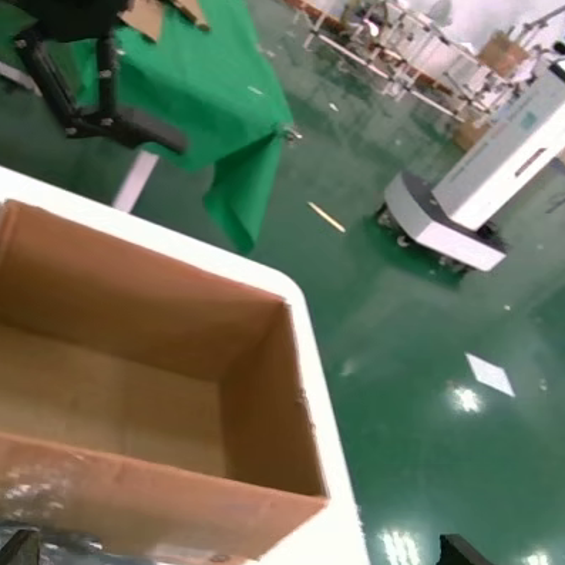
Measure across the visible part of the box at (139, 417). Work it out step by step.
True span ≈ 27.2 cm
Edge pixels: (99, 539), (189, 266)
Span in pixels = √((189 − 99)² + (539 − 266)²) = 287 px
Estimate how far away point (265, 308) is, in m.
0.61
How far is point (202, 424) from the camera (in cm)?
65.5
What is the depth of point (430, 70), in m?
5.64
